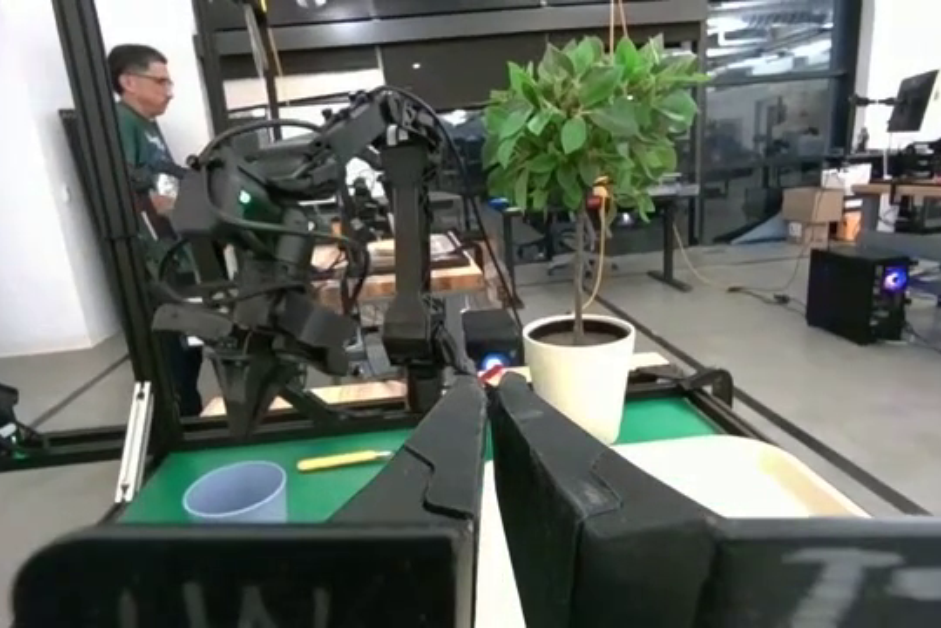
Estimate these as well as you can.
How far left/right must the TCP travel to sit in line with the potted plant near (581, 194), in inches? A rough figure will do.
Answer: Estimate: 4 in right.
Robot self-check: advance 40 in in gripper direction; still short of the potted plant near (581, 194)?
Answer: no
